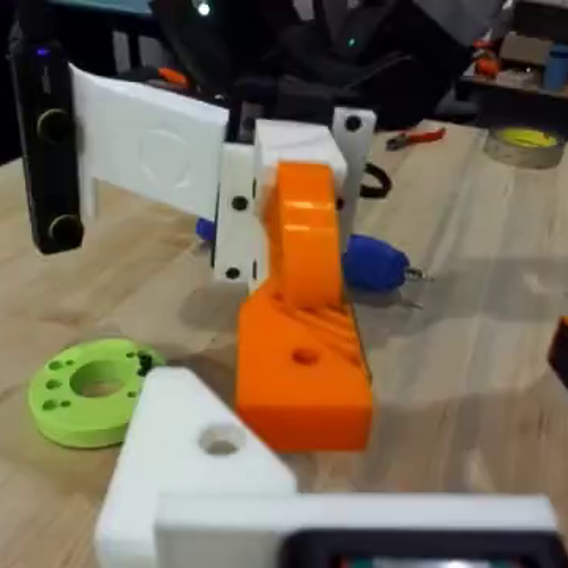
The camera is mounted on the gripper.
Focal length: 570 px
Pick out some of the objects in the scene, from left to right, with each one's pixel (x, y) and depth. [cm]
green plastic ring: [87, 395], 38.7 cm
blue screwdriver: [369, 264], 48.9 cm
orange pliers: [399, 141], 83.8 cm
yellow tape roll: [511, 145], 79.4 cm
cardboard box: [519, 48], 226.4 cm

